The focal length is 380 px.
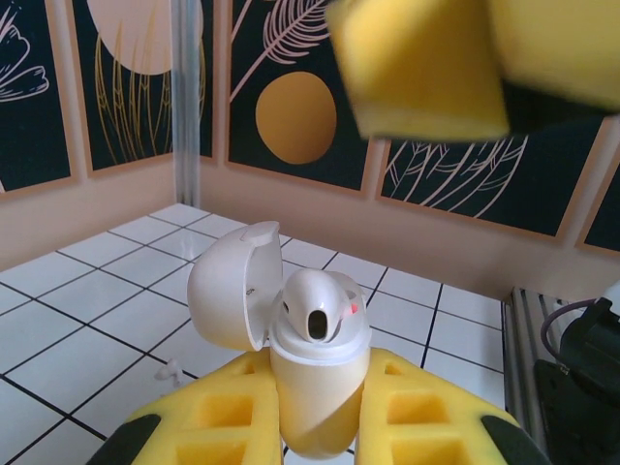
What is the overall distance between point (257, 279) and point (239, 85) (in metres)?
0.773

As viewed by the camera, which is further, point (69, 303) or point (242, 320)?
point (69, 303)

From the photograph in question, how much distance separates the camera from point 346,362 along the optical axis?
0.230 feet

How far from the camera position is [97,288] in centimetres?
55.6

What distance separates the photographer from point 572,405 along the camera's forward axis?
39.7 centimetres

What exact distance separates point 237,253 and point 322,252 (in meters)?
0.669

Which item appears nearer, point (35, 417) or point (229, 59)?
point (35, 417)

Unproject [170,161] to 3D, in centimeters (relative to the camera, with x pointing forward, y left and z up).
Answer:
(85.6, 30.9, 16.4)

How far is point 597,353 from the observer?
0.352 meters

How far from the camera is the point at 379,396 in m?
0.068

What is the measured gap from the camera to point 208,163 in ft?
2.885

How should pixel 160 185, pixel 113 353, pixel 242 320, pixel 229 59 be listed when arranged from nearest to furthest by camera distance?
pixel 242 320 → pixel 113 353 → pixel 229 59 → pixel 160 185

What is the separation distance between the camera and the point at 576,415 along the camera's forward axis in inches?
15.48

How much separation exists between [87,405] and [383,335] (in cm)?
36.1

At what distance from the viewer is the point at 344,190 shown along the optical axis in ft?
2.534

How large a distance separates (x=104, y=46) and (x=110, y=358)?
51.4cm

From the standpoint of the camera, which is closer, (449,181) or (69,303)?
(69,303)

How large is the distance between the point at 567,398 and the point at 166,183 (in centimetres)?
80.7

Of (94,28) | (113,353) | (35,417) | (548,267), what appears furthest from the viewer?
(548,267)

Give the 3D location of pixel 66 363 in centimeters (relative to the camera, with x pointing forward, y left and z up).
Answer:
(42.2, 26.9, -14.4)

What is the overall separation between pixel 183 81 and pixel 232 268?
2.757 ft

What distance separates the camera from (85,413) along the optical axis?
0.370 m

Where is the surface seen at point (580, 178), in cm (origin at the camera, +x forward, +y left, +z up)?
(60.3, -43.3, 8.9)
